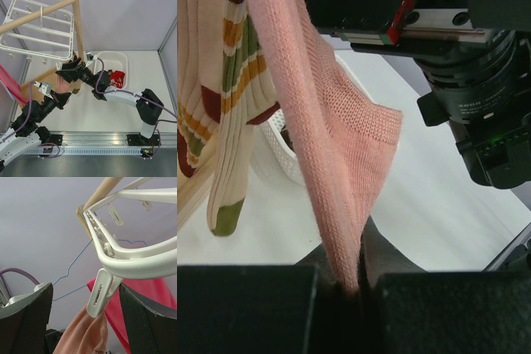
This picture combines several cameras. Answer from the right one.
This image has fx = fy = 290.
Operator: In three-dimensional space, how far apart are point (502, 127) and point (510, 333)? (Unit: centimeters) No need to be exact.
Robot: 20 cm
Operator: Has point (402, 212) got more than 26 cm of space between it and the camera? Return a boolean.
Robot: True
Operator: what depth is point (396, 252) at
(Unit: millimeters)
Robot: 91 mm
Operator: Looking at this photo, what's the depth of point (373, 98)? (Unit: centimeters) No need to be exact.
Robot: 77 cm
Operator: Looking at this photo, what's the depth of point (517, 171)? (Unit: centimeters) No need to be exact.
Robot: 21 cm
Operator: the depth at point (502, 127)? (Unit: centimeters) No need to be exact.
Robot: 20 cm
